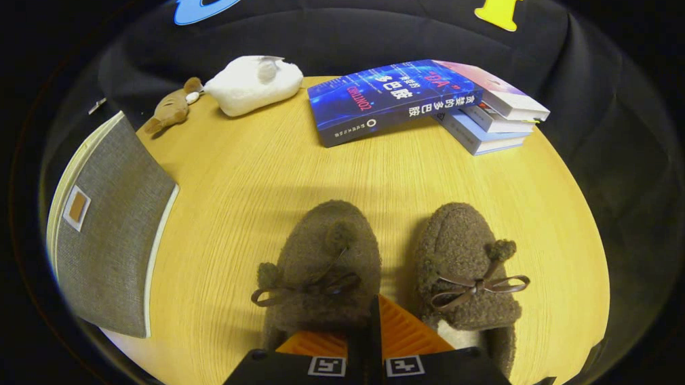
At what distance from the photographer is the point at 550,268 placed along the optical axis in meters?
0.17

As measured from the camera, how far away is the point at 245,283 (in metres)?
0.19

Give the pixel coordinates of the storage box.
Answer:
(110,228)

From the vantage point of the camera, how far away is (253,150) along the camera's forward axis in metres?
0.32

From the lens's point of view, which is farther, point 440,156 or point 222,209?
point 440,156

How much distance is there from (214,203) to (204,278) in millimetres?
112

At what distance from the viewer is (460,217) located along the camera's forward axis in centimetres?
17.4

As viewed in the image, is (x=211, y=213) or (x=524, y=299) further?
(x=211, y=213)

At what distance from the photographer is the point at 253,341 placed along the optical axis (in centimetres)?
15.1

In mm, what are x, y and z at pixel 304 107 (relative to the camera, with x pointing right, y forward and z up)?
(-77, 399, 189)

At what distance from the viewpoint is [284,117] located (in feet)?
1.24

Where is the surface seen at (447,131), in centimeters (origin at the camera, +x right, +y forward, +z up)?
(17.7, 34.1, 12.4)

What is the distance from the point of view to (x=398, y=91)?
0.976 feet

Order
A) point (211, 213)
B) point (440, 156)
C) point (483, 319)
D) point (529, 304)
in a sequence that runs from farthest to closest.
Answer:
1. point (440, 156)
2. point (211, 213)
3. point (529, 304)
4. point (483, 319)

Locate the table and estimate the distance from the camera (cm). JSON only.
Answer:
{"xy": [253, 181], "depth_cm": 28.0}

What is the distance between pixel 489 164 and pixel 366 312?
0.31 m

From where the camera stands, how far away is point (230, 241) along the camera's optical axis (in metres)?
0.22

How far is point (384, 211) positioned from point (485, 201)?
0.14 m

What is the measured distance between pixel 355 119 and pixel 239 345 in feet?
1.08
